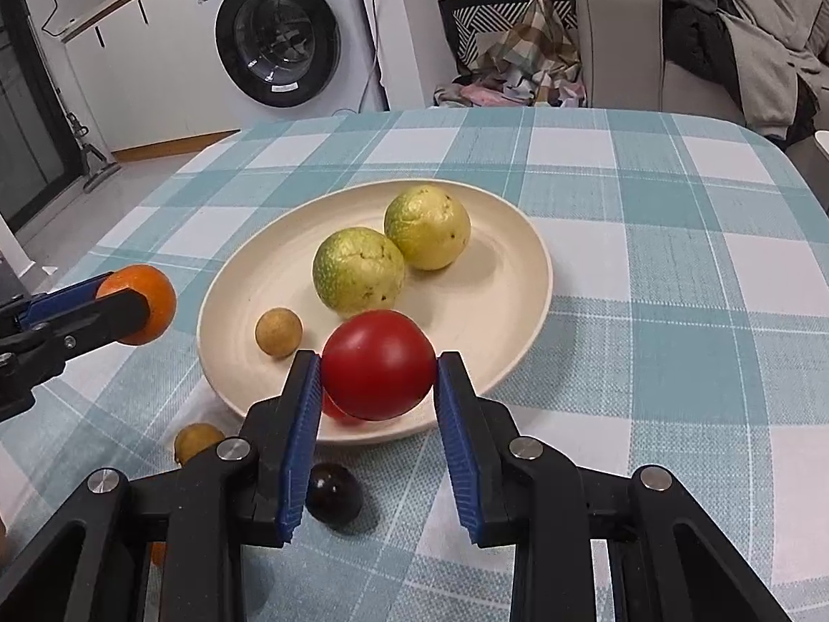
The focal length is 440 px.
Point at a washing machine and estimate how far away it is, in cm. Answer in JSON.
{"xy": [285, 16], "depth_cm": 140.1}
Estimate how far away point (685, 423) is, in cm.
15.6
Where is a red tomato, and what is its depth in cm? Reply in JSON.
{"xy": [378, 363], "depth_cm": 11.4}
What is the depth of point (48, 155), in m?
2.042
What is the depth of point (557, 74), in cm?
141.7
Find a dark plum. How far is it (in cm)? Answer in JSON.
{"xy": [333, 492], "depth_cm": 15.6}
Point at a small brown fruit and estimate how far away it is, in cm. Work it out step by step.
Location: (278, 332)
Edge pixels: (261, 350), (297, 315)
Size in pixels = √((297 − 261)² + (350 − 315)²) = 50 px
True size ≈ 2.8 cm
Depth = focal length × true size / size in pixels = 440 × 2.8 / 50 = 24.6 cm
